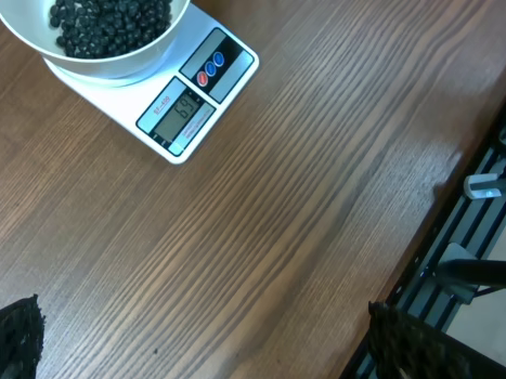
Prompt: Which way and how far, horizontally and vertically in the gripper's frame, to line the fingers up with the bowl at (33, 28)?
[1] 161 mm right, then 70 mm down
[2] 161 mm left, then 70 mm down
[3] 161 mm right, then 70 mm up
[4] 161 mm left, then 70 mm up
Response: [4] 161 mm left, then 70 mm up

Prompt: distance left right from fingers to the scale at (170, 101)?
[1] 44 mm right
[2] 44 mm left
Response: [2] 44 mm left

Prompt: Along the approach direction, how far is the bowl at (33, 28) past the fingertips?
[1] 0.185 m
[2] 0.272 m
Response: [2] 0.272 m

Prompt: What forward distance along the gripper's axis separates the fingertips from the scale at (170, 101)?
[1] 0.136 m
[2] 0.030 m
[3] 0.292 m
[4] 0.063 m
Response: [3] 0.292 m

